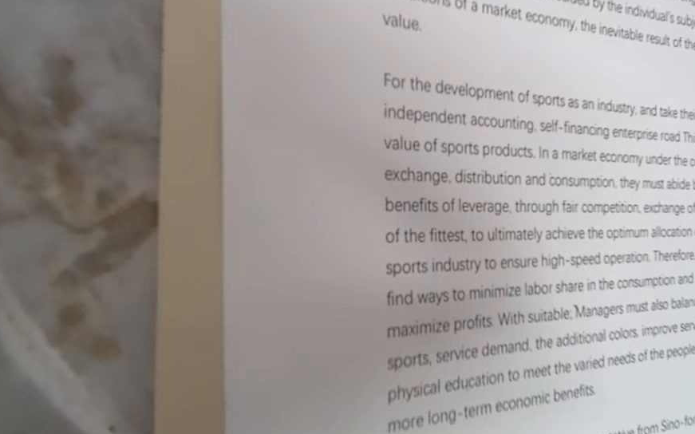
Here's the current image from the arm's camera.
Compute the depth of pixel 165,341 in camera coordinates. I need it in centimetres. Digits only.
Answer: 10.5
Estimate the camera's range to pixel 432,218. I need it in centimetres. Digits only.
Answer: 12.2
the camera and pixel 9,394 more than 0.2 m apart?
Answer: No.
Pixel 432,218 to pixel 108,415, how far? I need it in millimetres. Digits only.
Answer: 73
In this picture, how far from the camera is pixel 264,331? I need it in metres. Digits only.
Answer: 0.110
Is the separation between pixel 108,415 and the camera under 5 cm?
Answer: No.
